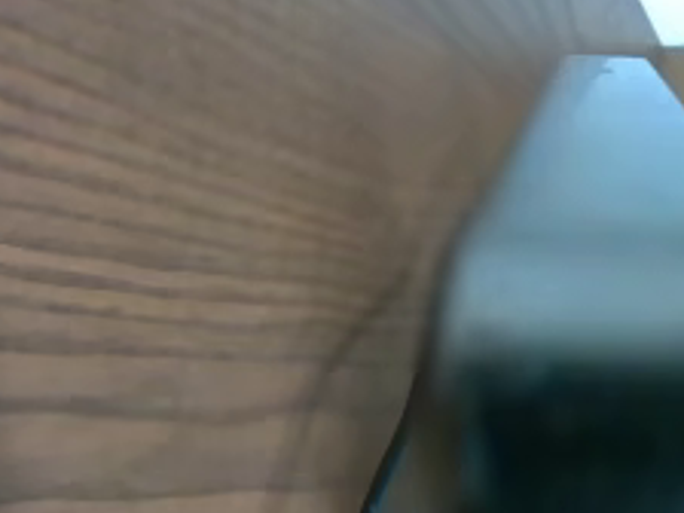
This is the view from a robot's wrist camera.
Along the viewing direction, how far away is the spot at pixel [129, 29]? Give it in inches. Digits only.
9.3
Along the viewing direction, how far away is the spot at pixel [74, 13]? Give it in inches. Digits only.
8.7
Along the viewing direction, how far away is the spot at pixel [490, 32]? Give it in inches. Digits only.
18.1
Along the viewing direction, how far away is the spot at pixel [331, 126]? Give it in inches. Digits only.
12.7
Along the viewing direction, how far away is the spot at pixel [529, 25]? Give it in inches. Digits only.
20.4
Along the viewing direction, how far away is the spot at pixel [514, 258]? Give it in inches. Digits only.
2.0
